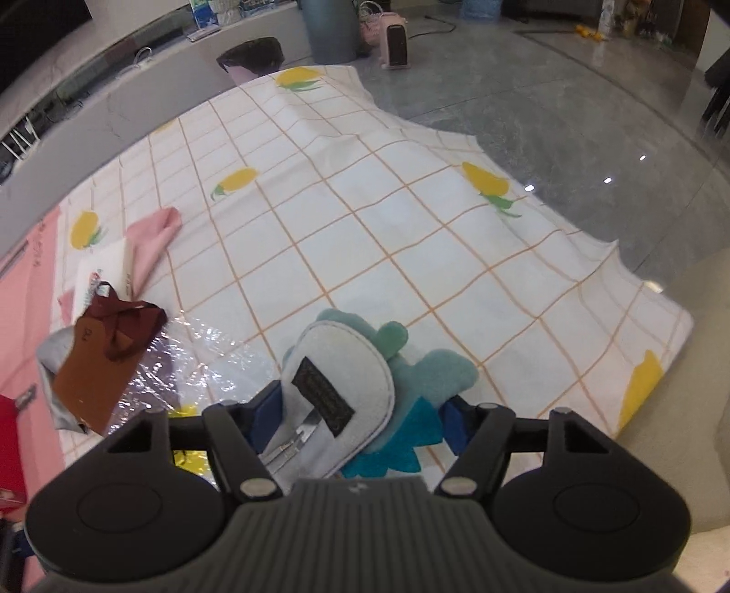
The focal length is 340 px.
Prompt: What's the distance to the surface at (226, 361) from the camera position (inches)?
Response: 8.1in, roughly.

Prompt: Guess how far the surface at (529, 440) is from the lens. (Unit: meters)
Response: I'd say 0.079m.

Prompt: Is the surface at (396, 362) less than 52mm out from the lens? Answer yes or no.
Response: no

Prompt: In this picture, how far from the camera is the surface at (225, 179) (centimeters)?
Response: Roughly 29.1cm from the viewpoint.

